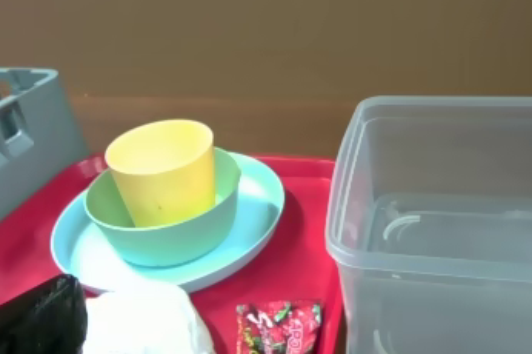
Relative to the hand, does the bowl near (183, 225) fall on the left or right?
Left!
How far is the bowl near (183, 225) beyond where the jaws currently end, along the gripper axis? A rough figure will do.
0.20 m in the pointing direction.
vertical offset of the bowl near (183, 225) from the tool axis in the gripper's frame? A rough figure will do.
Move 0.14 m down.
